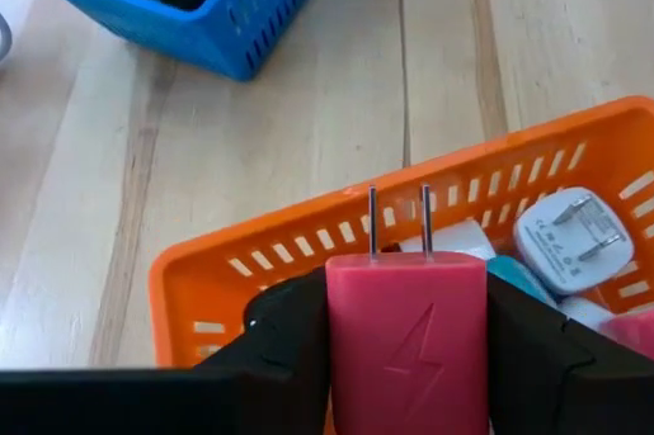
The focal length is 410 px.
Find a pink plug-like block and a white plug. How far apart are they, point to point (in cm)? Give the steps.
Pink plug-like block: pixel (407, 297), depth ≈ 7.8 cm
White plug: pixel (573, 239), depth ≈ 12.5 cm
Difference across the image ≈ 5.6 cm
Depth difference = 12.5 − 7.8 = 4.7 cm
Total distance = √(difference across the image² + depth difference²) = √(5.6² + 4.7²) = 7.3 cm
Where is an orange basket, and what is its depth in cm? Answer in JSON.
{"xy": [619, 150], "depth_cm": 12.6}
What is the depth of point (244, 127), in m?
0.198
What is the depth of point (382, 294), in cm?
7.8
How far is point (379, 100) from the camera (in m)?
0.195
